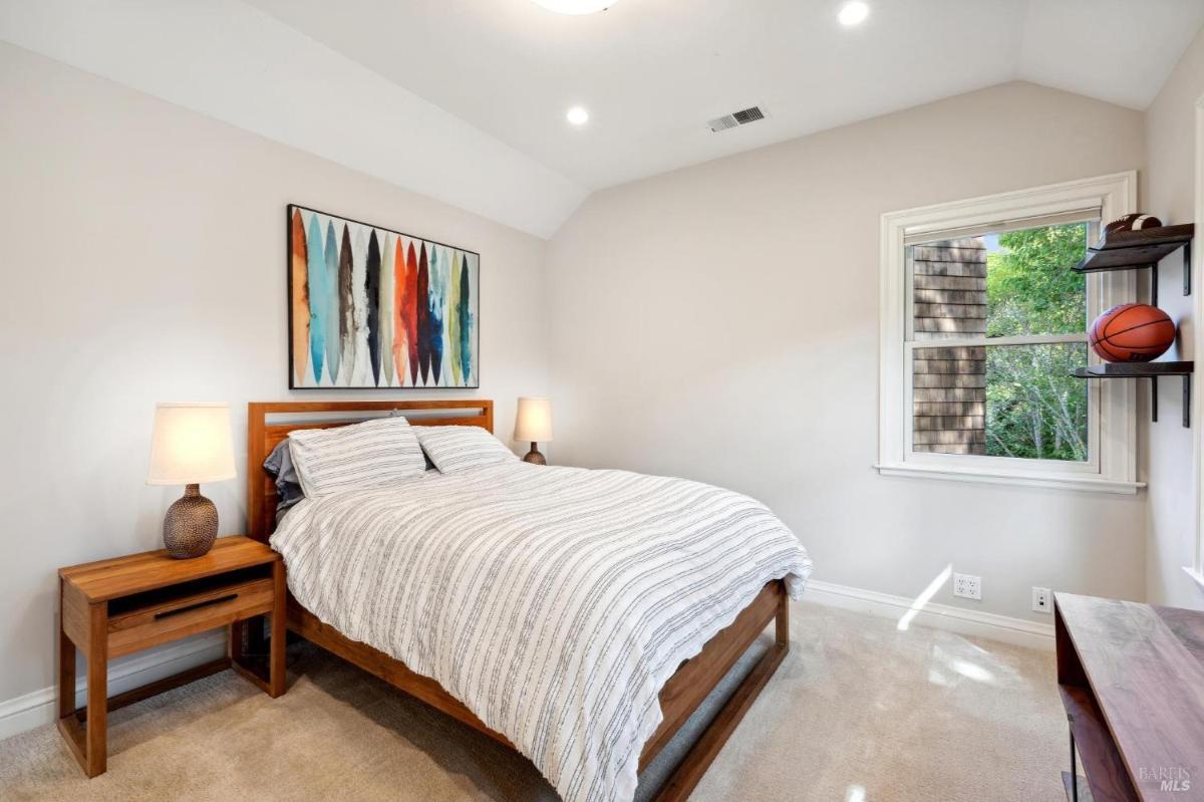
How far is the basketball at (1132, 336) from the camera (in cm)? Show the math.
Edge pixels: (1088, 332), (1176, 332)
Physical size ≈ 32.2 cm
Size in pixels = 1176 - 1088 = 88 px
Focal length ≈ 570 px
Distance from the camera = focal length * physical size / size in pixels = 570 * 32.2 / 88 = 208.6 cm
